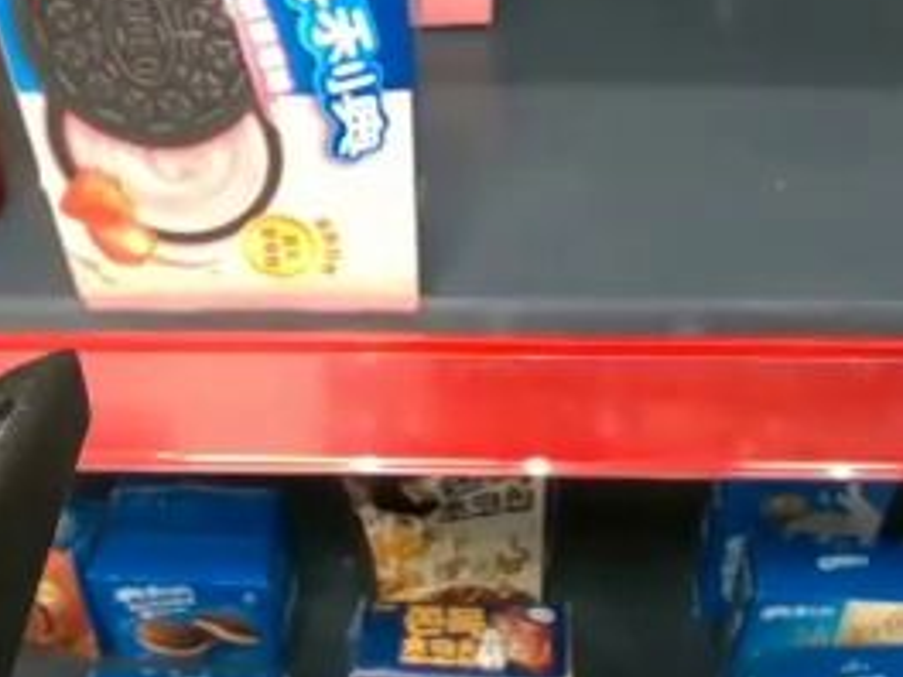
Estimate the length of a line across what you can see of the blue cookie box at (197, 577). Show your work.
Real size ~ 11.7 cm
Edge pixels: (83, 577), (292, 577)
Size in the image = 292 - 83 = 209 px
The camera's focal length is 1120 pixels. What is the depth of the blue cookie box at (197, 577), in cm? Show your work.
Depth = focal length * real size / size in the image = 1120 * 11.7 / 209 = 62.7 cm
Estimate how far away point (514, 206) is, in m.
0.28
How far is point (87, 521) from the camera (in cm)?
64.7
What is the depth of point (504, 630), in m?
0.53
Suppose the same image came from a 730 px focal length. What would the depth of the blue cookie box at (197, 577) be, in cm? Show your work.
Depth = focal length * real size / size in the image = 730 * 11.7 / 209 = 40.9 cm
